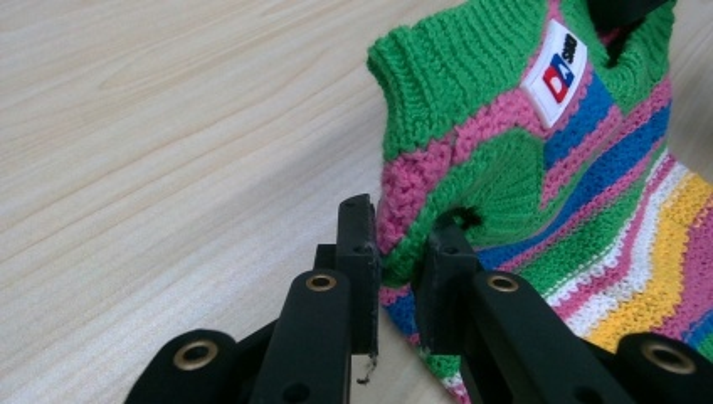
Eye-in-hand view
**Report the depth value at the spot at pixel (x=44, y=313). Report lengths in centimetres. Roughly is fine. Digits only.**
13

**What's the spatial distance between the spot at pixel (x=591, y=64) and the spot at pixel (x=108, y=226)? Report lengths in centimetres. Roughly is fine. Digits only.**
18

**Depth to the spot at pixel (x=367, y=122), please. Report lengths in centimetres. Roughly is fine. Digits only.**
19

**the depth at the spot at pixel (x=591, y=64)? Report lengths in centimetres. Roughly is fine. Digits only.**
11

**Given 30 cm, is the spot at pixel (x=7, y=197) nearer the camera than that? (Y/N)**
Y

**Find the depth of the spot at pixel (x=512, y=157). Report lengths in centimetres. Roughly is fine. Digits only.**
8

